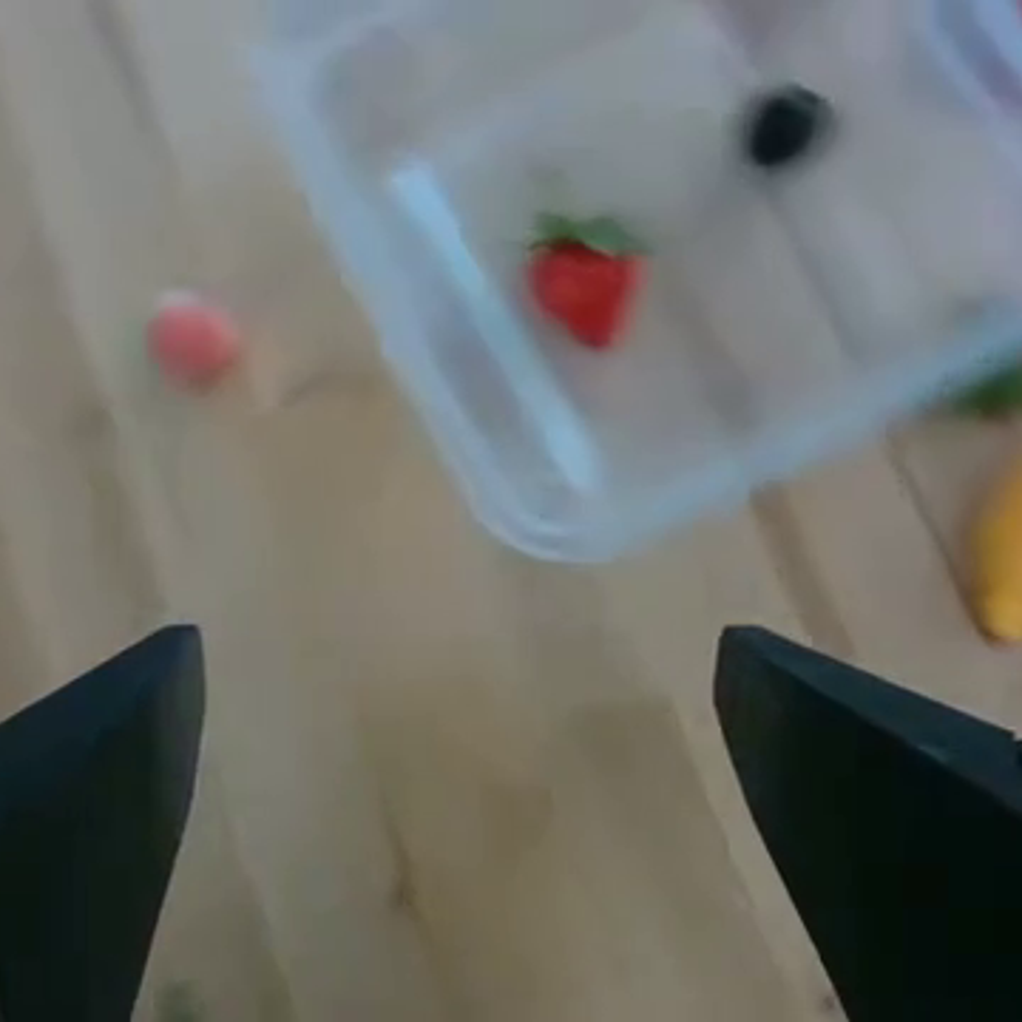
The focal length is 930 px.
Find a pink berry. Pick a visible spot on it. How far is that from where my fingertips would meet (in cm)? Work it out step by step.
Where the fingertips would meet: at (488, 670), depth ~ 10.9 cm
Pink berry: at (191, 327), depth ~ 28.1 cm
Forward = object depth - fingertip depth = 28.1 - 10.9 = 17.2 cm
Right of the fingertips ~ -7.3 cm
Down from the fingertips ~ -7.5 cm
Distance = sqrt(forward**2 + right**2 + down**2) = sqrt(17.2**2 + (-7.3)**2 + (-7.5)**2) = 20.1 cm
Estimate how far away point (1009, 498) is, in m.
0.249
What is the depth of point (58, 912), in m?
0.068
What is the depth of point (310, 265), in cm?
29.9
